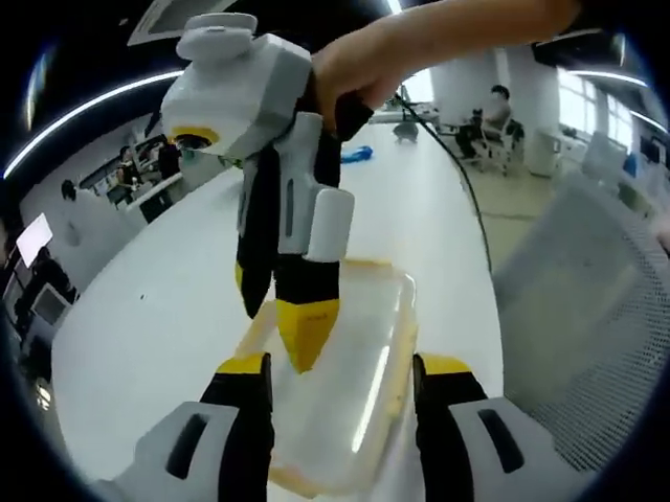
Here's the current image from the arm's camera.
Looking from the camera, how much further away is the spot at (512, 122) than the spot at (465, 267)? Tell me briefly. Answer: Estimated 176.5 centimeters.
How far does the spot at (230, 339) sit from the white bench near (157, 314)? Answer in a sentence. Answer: My estimate is 19.2 centimeters.
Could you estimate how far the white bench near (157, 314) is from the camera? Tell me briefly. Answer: Looks like 27.4 centimeters.
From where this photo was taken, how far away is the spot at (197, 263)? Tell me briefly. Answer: Somewhere near 37.8 centimeters.
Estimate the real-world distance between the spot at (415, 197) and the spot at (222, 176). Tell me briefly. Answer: Around 105.3 centimeters.
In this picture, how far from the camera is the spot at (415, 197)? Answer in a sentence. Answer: It's roughly 43.4 centimeters from the lens.
